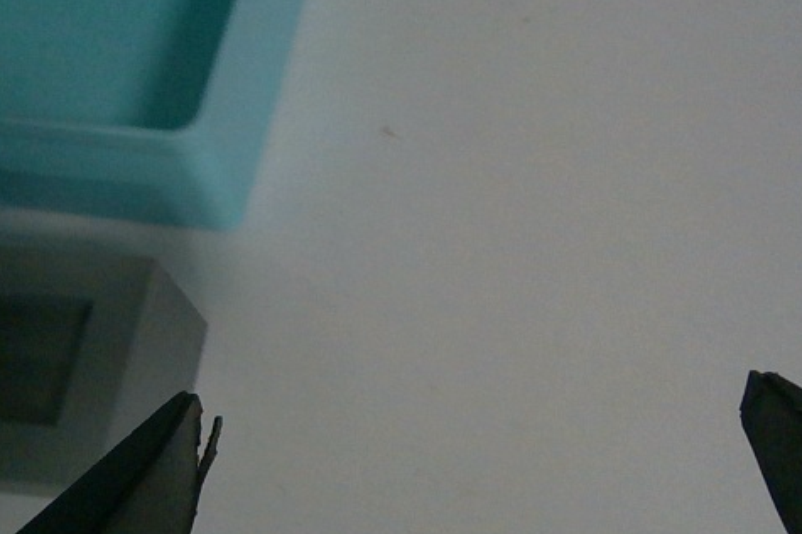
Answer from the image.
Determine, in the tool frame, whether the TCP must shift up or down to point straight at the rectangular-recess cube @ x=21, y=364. Down
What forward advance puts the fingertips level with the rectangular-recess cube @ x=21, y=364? 13.3 cm
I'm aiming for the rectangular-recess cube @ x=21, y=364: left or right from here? Left
